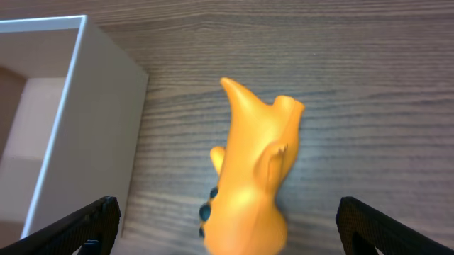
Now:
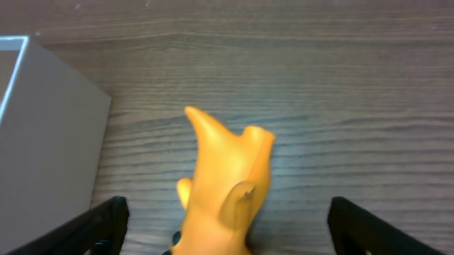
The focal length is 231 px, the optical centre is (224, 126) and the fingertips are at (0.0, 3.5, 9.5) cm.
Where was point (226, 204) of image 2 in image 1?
[261, 161]
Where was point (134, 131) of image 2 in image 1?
[169, 105]
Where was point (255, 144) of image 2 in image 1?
[285, 111]
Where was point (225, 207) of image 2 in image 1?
[259, 163]
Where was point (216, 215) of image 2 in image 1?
[250, 172]
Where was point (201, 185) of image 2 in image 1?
[236, 147]
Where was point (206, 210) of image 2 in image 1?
[241, 168]
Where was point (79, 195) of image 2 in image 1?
[122, 163]
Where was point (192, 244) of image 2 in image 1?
[227, 199]
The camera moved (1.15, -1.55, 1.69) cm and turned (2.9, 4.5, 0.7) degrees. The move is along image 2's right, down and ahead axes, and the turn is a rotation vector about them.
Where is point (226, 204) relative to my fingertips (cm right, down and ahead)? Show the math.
Same point in image 1: (261, 161)
Lens distortion: small
Without the rotation = (261, 161) rotated by (-2.9, -4.5, -0.7) degrees = (243, 172)
Parallax in y = 172 - 204 = -32 px
Pixels from centre = 172 - 126 = 46 px
Depth = (focal length * move down - pixels from centre * move ahead) / parallax = (231 * (-1.55) - 46 * 1.69) / (-32) = (-358.05 - 77.74) / (-32) = -435.79 / (-32) = 13.6 cm
Right of the camera = (x - centre x) * depth / focal length = (226 - 224) * 13.6 / 231 = 0.1 cm
Down from the camera = (y - centre y) * depth / focal length = (204 - 126) * 13.6 / 231 = 4.6 cm
From the fingertips = (right, down, depth) - fingertips = (0.1, 4.6, 13.6) - (0.0, 3.5, 9.5) = (0.1, 1.1, 4.1) cm
If I closed now, would that point be between the fingertips? no
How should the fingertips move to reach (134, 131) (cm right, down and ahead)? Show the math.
Same point in image 1: (169, 105)
Lens distortion: small, but the point shifts too little to triangulate reliably
Depth by eye ≈ 24.2 cm
Right of the camera = (x - centre x) * depth / focal length = (134 - 224) * 24.2 / 231 = -9.4 cm
Down from the camera = (y - centre y) * depth / focal length = (131 - 126) * 24.2 / 231 = 0.5 cm
From the fingertips = (right, down, depth) - fingertips = (-9.4, 0.5, 24.2) - (0.0, 3.5, 9.5) = (-9.4, -3.0, 14.7) cm
If I closed now, would that point be between the fingertips? no
